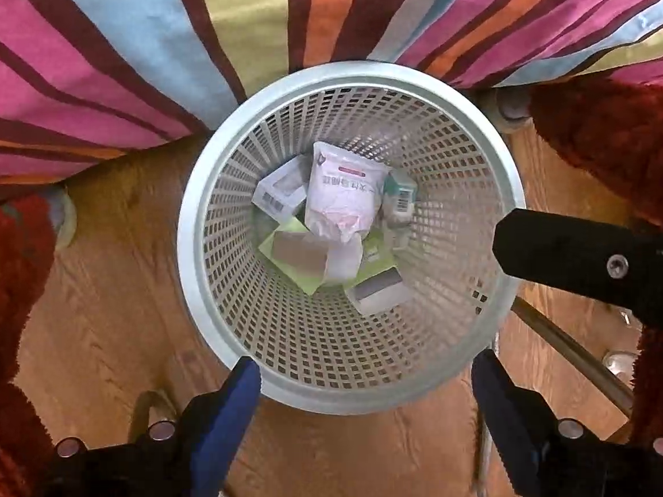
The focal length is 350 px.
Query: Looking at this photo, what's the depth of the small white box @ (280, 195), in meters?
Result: 0.341 meters.
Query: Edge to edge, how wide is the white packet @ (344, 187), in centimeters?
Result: It measures about 7.5 centimeters.
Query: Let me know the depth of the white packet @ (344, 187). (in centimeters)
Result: It's 33.8 centimeters away.
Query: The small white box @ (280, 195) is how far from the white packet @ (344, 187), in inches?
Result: Somewhere around 2.5 inches.
